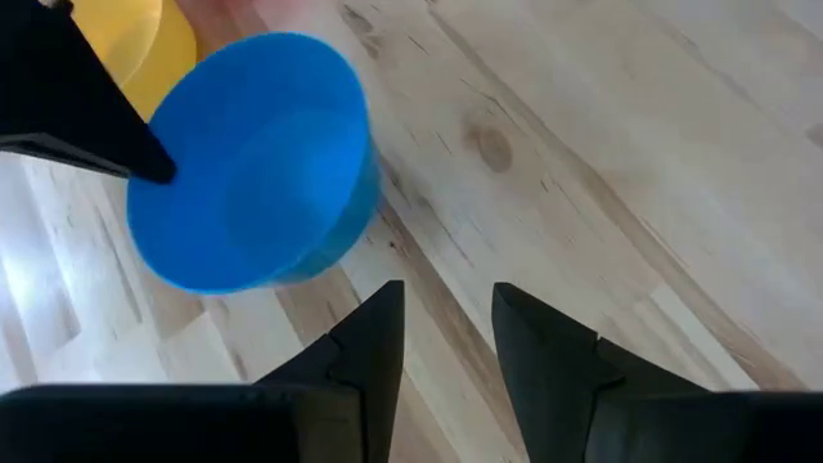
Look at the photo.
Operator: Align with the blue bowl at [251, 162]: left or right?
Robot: Left.
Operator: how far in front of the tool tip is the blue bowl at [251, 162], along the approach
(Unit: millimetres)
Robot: Looks like 123 mm.
